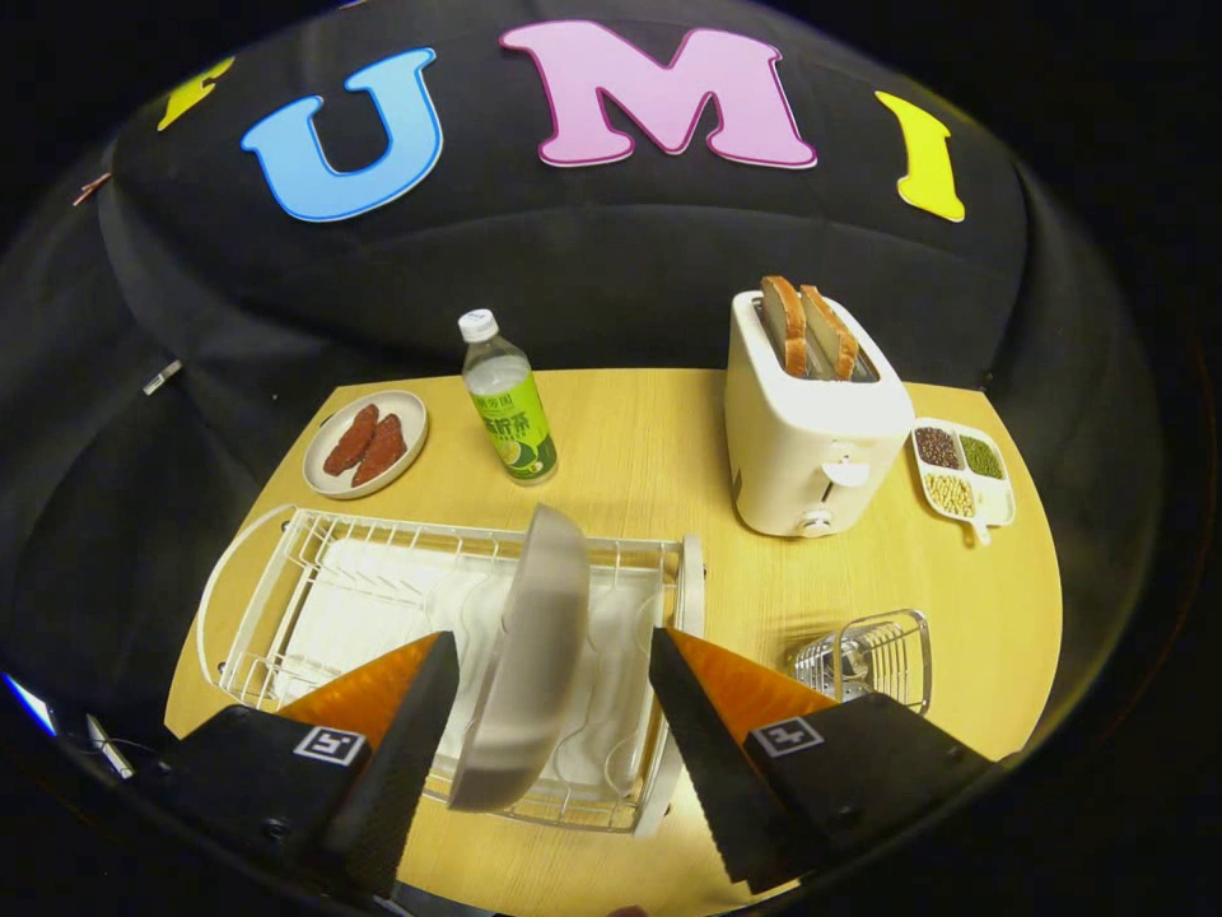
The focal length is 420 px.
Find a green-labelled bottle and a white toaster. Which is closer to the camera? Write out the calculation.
Green-labelled bottle: at (508, 401), depth ≈ 34.9 cm
White toaster: at (811, 428), depth ≈ 23.2 cm
Depths: 23.2 < 34.9
Closer: white toaster
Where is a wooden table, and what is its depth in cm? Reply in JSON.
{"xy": [646, 446], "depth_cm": 45.5}
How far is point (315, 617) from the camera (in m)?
0.36
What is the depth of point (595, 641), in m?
0.31
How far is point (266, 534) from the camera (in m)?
0.47
